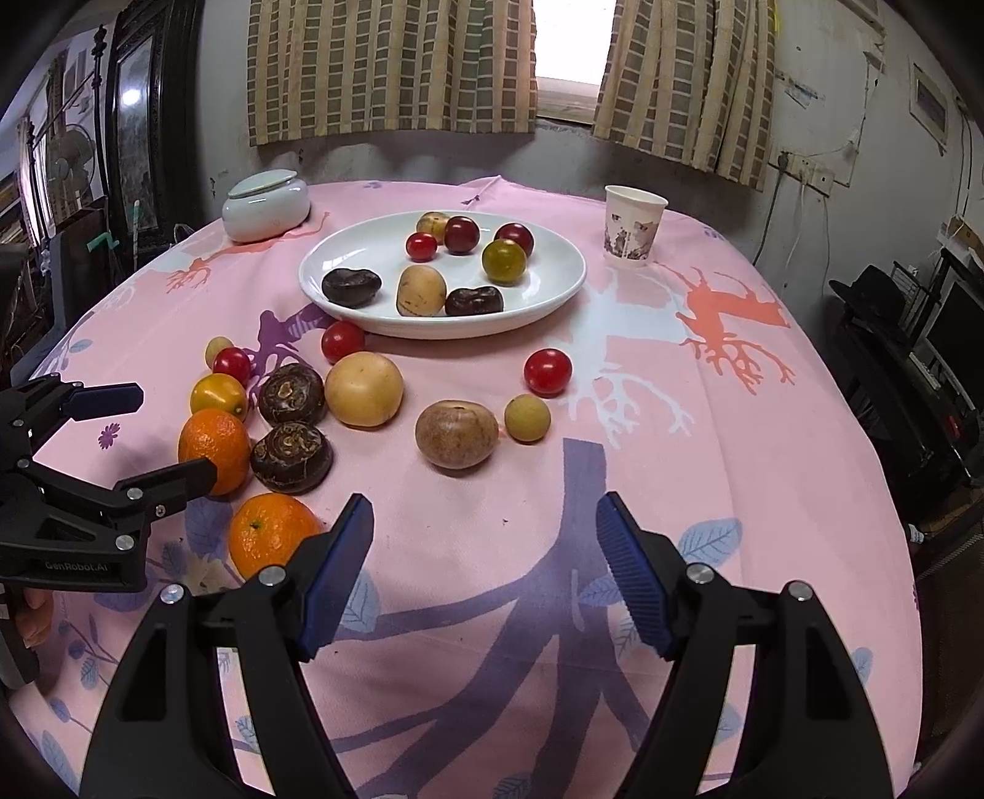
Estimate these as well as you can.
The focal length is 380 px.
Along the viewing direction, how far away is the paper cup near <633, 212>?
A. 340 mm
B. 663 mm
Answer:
A
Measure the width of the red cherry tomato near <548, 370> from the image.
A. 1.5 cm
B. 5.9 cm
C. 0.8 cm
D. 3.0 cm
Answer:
D
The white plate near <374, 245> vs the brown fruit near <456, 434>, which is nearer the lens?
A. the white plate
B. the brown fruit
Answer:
B
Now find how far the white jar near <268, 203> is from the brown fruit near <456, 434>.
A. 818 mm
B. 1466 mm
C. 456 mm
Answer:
C
